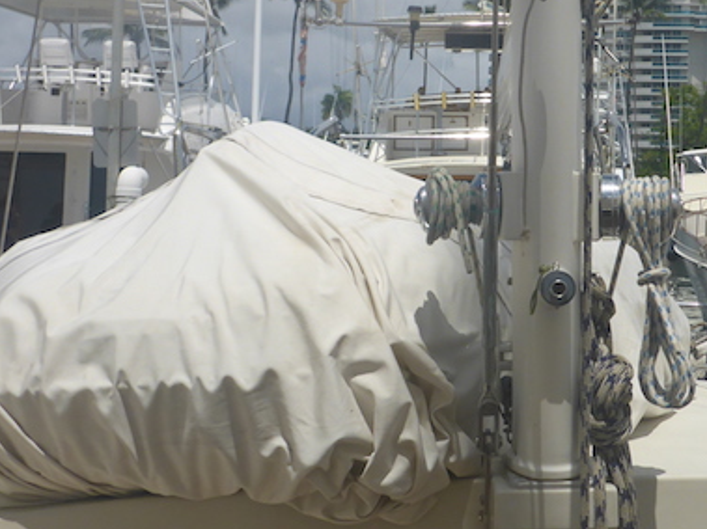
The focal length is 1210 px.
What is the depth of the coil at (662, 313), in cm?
202.0
